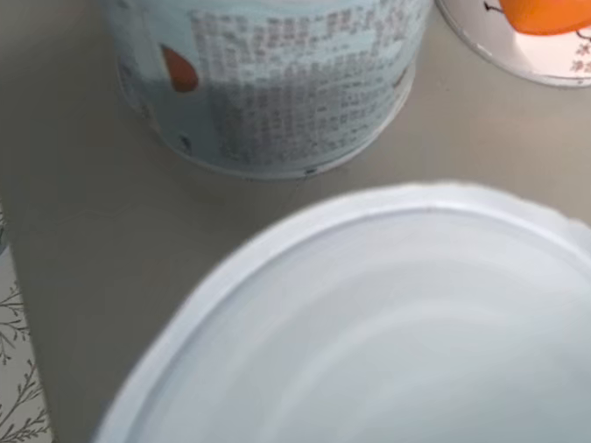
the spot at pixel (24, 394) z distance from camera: 0.484 m
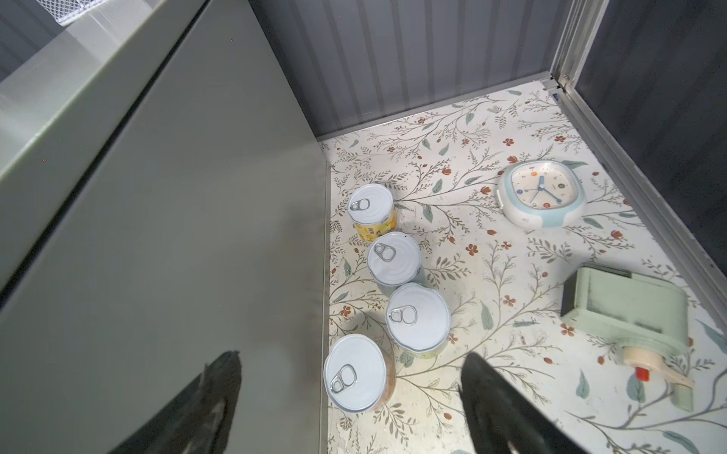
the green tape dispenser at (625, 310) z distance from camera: 0.250 m
